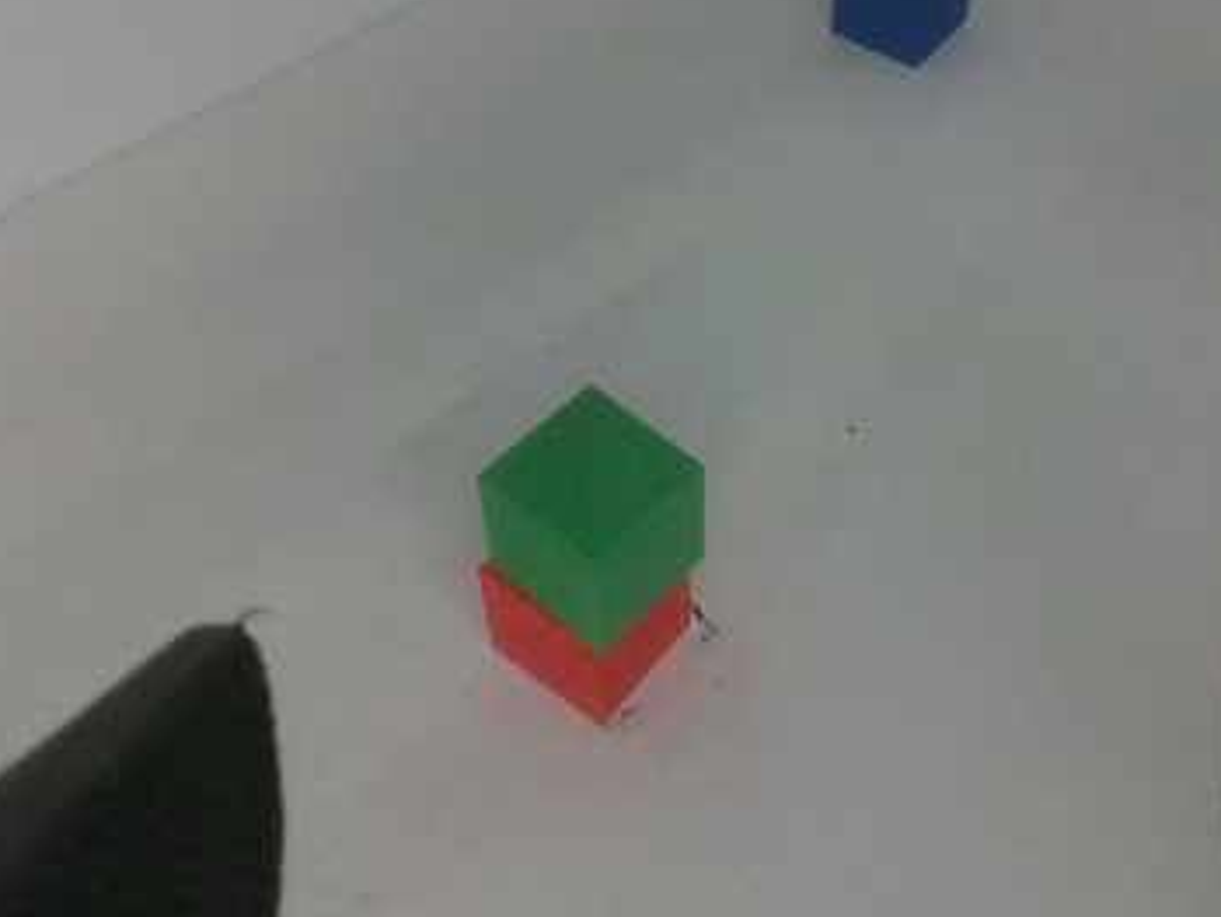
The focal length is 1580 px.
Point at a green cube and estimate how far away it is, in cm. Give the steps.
Pixel: (591, 493)
Endpoints: (523, 441), (669, 587)
Size in pixels = √((669 − 523)² + (587 − 441)²) = 206 px
Physical size ≈ 6.7 cm
Depth = focal length × physical size / size in pixels = 1580 × 6.7 / 206 = 51.4 cm
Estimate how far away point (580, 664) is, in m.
0.507
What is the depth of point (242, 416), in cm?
62.4
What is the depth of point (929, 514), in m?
0.583
